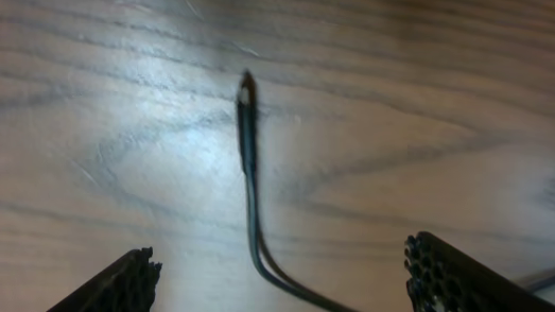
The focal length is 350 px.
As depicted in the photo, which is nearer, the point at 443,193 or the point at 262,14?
the point at 262,14

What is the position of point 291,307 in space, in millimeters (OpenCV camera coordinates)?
(9, 99, 229)

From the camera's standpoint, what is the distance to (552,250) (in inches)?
8.47

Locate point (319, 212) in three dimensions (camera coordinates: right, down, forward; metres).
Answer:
(0.022, 0.030, 0.182)

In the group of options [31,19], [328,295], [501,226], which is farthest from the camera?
[328,295]

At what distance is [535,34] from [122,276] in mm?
167

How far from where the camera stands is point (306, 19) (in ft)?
0.409

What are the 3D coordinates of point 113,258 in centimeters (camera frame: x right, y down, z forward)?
(-9.1, 5.7, 18.9)

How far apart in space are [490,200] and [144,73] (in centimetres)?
18.3

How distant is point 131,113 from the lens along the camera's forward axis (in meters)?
0.141

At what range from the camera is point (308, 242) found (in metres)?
0.194

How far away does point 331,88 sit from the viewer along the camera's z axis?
14.1 centimetres

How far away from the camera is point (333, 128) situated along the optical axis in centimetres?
15.3

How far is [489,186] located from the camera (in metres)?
0.180

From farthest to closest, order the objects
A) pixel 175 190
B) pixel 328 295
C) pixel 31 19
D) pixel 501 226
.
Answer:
1. pixel 328 295
2. pixel 501 226
3. pixel 175 190
4. pixel 31 19

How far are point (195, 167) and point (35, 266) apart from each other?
0.382 ft

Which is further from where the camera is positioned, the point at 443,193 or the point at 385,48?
the point at 443,193

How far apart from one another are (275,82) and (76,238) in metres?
0.134

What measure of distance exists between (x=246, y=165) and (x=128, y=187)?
0.189ft

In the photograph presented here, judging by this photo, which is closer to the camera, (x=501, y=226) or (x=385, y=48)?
(x=385, y=48)

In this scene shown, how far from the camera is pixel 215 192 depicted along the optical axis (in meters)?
0.168

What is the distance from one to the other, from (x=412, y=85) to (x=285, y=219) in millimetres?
90

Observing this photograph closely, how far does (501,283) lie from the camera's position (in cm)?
6.2
